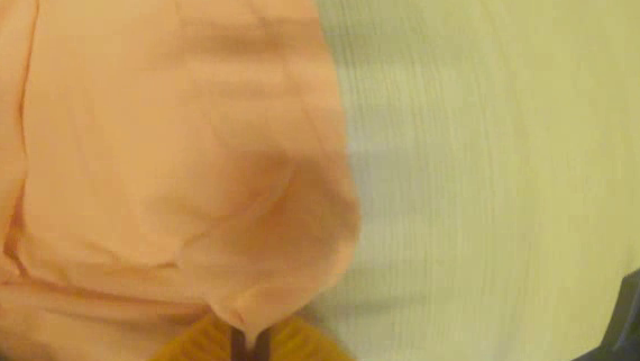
Distance from camera to the shirt at column 135, row 86: does it exceed 7 cm?
Yes.

Distance from camera to the table at column 517, row 86: does it exceed 40 cm?
No.

Distance from camera to the spot at column 244, row 169: does it exceed 31 cm?
No.

Distance from camera to the spot at column 213, row 269: does it exceed 20 cm?
No.

Distance from camera to the spot at column 264, row 247: does it exceed 7 cm?
Yes.

Distance from camera to the spot at column 236, row 317: does it exceed 20 cm?
No.

